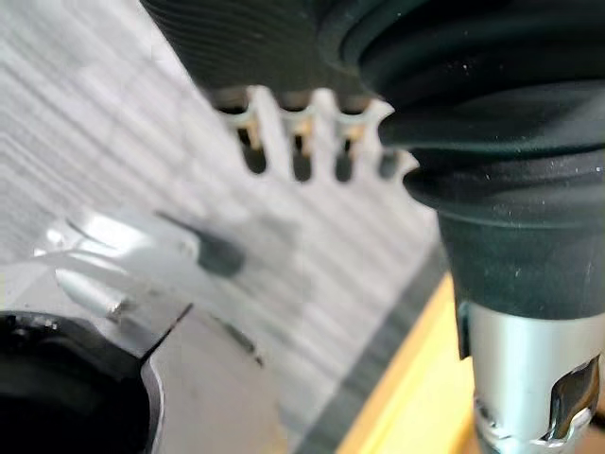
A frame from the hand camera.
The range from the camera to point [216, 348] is 7.1 in.
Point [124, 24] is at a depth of 20.6 in.
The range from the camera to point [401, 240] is 27.9 in.
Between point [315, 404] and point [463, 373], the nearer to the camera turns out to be point [463, 373].
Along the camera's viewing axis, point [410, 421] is 18.6 in out.
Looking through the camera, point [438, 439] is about 19.2 in away.
